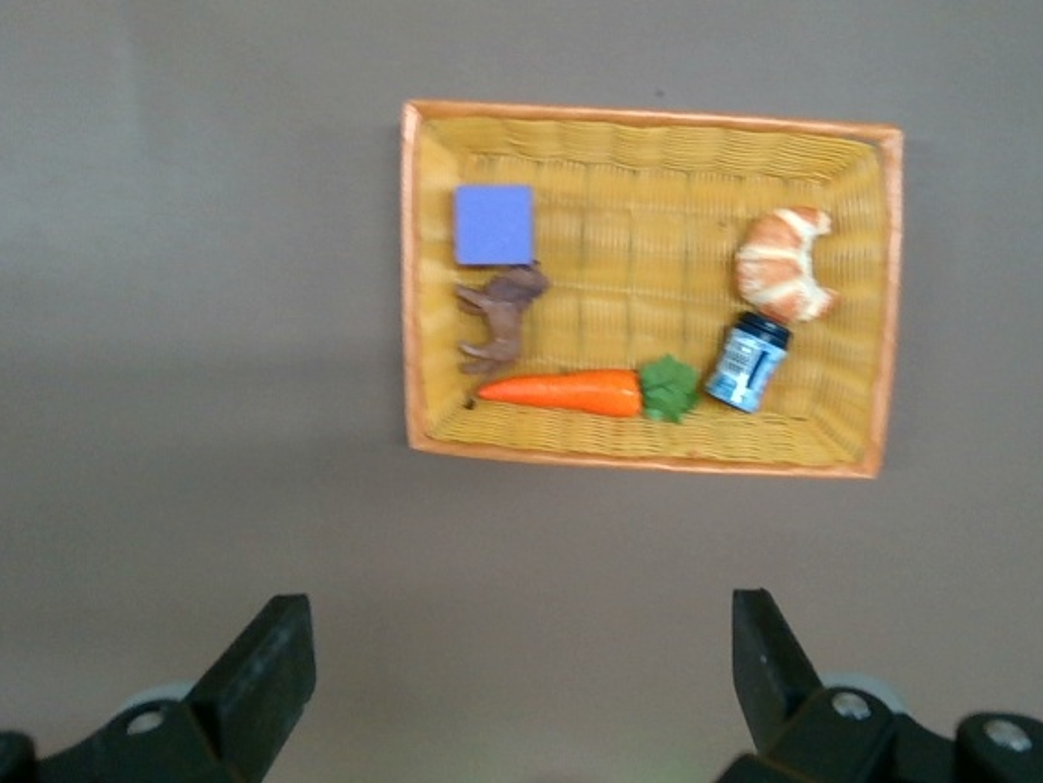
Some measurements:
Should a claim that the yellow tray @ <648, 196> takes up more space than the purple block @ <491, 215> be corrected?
no
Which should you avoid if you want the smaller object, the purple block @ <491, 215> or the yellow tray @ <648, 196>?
the yellow tray
